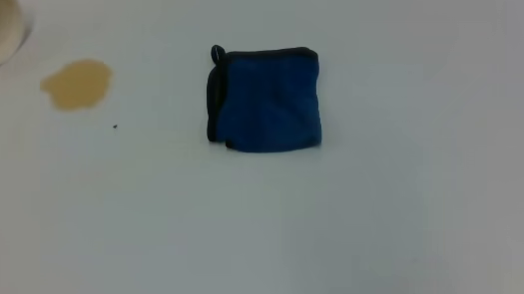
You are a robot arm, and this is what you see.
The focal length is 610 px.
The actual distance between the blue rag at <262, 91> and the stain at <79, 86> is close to 7.7 in.
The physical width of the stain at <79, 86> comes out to 2.8 in.
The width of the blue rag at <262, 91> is 4.2 in.
